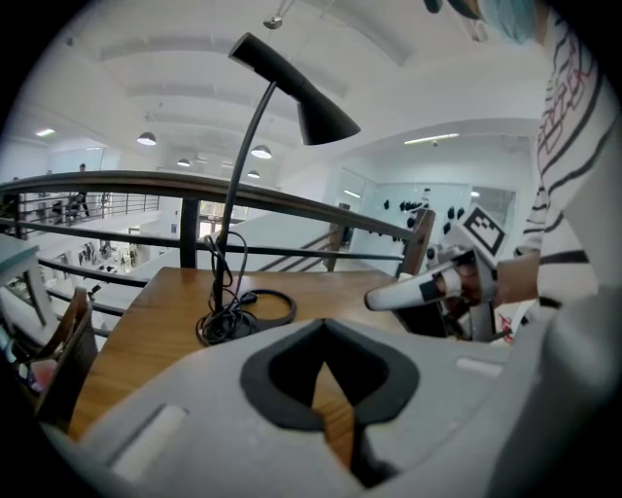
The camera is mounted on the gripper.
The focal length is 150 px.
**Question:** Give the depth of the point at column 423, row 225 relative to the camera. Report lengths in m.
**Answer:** 1.234 m

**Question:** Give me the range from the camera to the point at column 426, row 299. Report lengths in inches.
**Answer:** 5.0 in

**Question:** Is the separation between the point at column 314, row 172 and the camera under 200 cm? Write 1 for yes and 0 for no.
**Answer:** 0

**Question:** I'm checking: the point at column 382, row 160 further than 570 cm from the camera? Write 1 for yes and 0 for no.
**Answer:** 0

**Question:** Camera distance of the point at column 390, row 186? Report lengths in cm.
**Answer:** 370.7 cm

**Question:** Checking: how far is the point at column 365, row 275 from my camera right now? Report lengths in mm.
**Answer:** 733 mm

